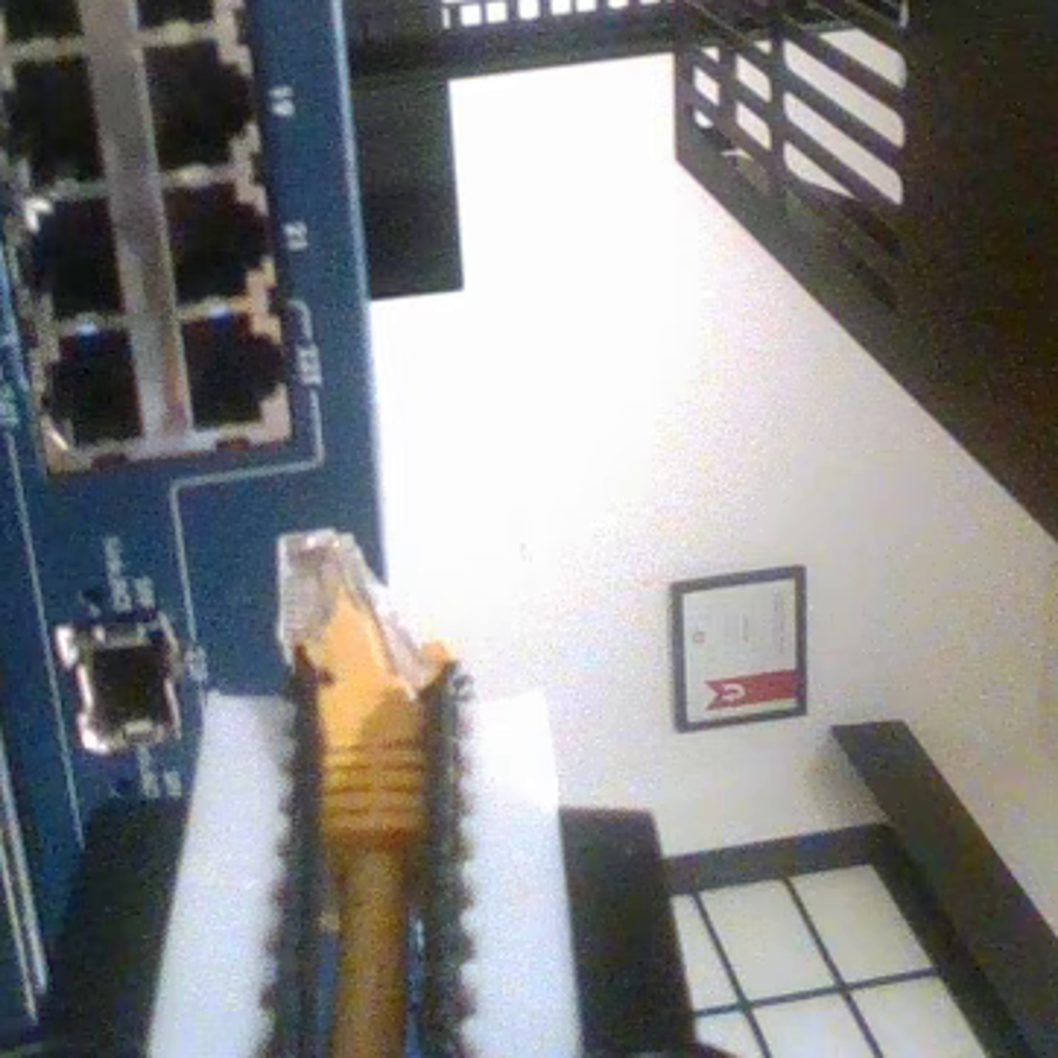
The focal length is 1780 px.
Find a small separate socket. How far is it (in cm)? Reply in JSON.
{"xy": [127, 664], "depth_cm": 19.5}
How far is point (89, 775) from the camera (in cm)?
19.9
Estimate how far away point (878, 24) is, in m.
0.44
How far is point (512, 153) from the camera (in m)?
3.58
